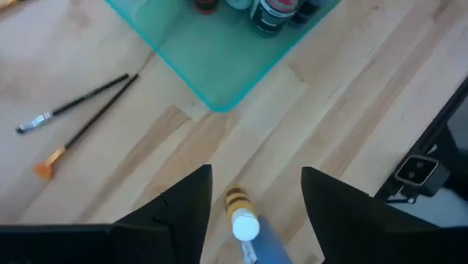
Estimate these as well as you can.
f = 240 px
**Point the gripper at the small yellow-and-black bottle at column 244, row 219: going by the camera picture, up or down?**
Down.

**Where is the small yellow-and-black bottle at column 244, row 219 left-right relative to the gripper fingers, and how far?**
0.002 m left.

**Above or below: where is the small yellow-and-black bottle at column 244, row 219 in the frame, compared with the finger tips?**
Below.

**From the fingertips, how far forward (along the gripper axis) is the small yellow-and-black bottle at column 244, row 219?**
0.094 m.

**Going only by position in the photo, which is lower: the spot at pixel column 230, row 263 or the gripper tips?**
The spot at pixel column 230, row 263.

